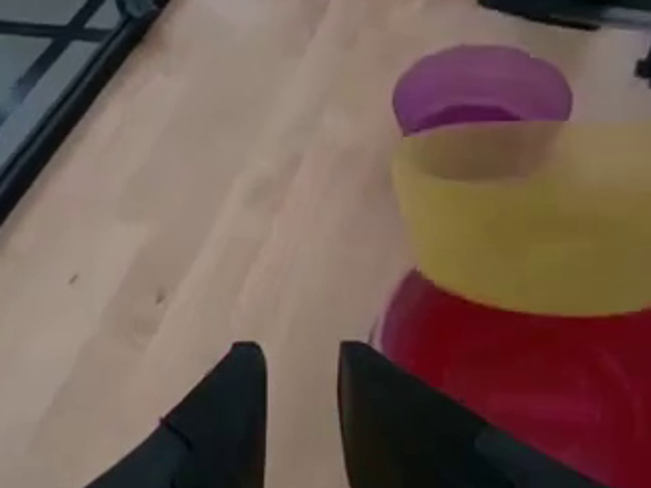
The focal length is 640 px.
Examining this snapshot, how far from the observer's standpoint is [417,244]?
9.40 inches

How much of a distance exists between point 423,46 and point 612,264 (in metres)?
0.403

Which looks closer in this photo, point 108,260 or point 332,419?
point 332,419

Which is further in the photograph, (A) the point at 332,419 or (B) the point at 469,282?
(A) the point at 332,419

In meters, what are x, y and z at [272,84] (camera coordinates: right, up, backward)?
(-0.047, 0.139, -0.561)

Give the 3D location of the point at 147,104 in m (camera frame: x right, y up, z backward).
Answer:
(-0.158, 0.124, -0.559)

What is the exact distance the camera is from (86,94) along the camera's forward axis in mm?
561

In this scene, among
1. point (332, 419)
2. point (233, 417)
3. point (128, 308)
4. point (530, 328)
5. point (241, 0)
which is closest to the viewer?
point (233, 417)

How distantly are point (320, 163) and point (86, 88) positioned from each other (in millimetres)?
234

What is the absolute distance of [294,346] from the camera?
398 millimetres

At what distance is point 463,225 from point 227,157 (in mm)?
322

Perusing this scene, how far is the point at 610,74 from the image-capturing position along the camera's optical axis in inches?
20.75

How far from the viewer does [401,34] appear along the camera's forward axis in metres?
0.585

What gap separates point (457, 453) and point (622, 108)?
1.619ft

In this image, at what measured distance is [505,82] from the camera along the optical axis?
0.498 metres

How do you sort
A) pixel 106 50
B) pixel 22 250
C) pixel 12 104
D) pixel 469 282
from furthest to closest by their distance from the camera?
pixel 12 104, pixel 106 50, pixel 22 250, pixel 469 282

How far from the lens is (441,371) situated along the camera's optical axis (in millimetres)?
314

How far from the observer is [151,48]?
610mm

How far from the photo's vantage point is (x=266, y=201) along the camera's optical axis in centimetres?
47.6

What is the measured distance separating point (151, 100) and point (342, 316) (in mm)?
285

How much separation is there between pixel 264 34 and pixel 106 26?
155.1cm

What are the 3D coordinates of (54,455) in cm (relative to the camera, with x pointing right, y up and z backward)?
(-16.1, -12.6, -36.2)

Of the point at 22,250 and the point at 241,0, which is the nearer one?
the point at 22,250
